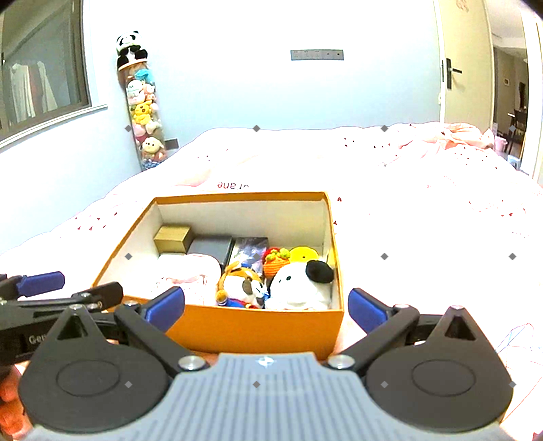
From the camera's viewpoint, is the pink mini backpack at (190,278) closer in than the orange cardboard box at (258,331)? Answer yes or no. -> No
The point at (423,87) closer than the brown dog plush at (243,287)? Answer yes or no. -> No
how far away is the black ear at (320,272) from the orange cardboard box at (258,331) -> 0.099 meters
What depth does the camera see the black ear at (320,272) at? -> 0.289 meters
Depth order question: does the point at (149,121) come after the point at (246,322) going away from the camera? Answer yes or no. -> Yes
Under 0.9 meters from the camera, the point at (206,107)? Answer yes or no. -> No
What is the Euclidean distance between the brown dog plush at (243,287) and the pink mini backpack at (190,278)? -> 0.074 meters
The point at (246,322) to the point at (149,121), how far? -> 2.100 meters
